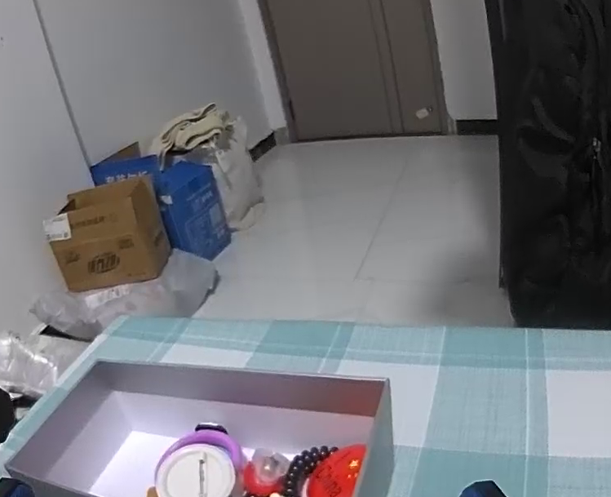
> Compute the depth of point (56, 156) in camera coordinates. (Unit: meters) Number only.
1.281
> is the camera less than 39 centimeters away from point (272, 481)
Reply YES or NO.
YES.
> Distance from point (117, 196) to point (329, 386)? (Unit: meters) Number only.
1.153
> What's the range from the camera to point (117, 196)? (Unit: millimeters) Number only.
1259
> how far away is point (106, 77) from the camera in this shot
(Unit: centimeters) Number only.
148.7
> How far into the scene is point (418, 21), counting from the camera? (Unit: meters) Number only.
2.249
